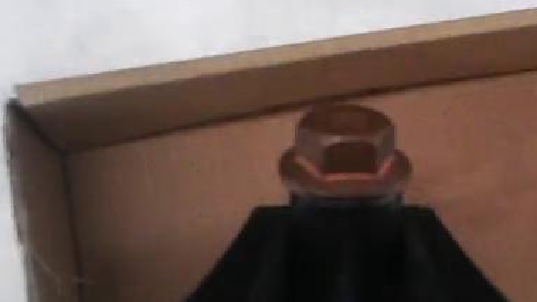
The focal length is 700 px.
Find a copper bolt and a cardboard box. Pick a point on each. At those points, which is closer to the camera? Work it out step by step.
Copper bolt: at (342, 156), depth ≈ 10.0 cm
Cardboard box: at (533, 131), depth ≈ 20.6 cm
Depths: 10.0 < 20.6
Closer to the camera: copper bolt
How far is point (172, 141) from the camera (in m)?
0.189
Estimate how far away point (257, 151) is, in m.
0.193
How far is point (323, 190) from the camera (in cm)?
9.9
